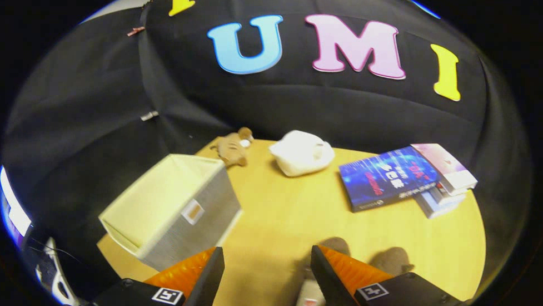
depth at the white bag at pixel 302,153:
20.0 in.
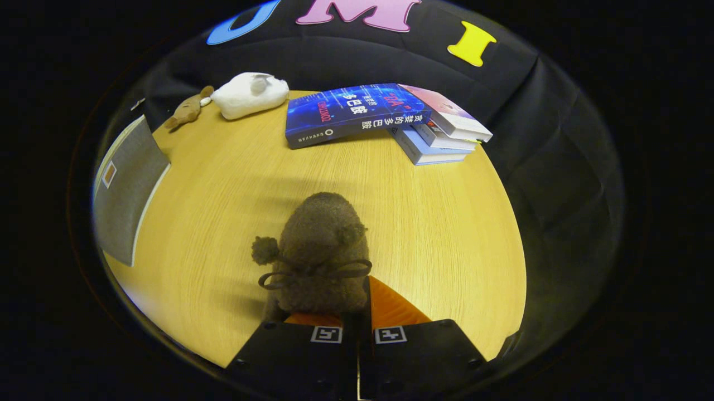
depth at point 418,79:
17.8 in.
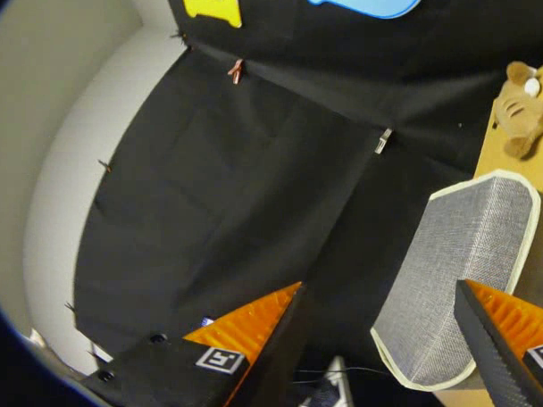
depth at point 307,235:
41.8 in.
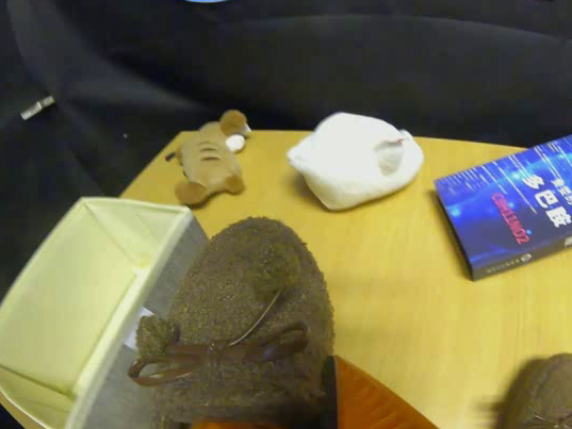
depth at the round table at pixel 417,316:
14.3 in.
